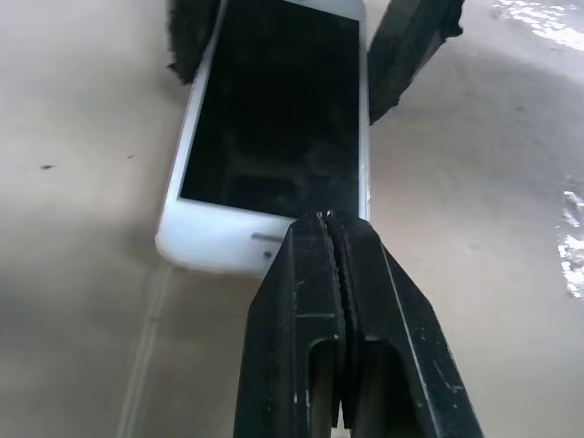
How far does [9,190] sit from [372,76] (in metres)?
0.112

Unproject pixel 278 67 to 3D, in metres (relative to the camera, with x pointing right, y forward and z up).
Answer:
(-0.004, 0.122, 0.048)

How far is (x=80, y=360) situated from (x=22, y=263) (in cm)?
2.9

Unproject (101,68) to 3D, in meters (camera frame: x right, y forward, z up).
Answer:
(-0.065, 0.132, 0.051)

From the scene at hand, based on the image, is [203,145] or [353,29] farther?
[353,29]

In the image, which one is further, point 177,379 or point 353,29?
point 353,29

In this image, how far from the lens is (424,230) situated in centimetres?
12.6

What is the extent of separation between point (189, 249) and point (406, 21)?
8.9 cm

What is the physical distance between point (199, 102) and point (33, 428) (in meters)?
0.088

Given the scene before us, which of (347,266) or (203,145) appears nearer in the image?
(347,266)

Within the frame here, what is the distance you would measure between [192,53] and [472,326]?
0.113 metres

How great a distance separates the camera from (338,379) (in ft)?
0.200

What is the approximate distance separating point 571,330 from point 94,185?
14.8 cm

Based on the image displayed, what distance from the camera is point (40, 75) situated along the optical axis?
12.5 cm

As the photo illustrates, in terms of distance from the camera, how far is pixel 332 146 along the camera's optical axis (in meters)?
0.115

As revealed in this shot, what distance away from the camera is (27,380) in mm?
89

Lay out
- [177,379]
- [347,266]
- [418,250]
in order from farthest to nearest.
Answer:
[418,250] → [177,379] → [347,266]

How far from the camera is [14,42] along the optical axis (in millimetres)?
130

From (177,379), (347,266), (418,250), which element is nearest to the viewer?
(347,266)

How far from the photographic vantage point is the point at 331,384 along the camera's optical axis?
61mm

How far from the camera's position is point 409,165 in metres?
0.137

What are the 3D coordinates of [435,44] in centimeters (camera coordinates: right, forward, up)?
(4.3, 11.7, 5.3)

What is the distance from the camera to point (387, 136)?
0.467ft
